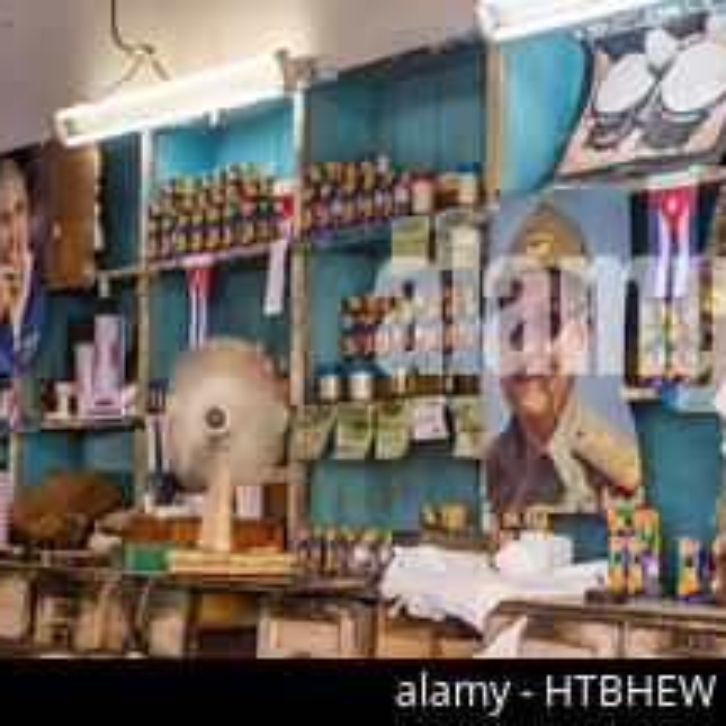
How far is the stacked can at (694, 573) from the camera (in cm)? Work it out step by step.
Edges: (692, 536), (692, 602)
Real size ≈ 19.2 cm
Apparent size = 602 - 536 = 66 px
Focal length ≈ 1520 px
Depth = focal length * real size / apparent size = 1520 * 19.2 / 66 = 442.2 cm
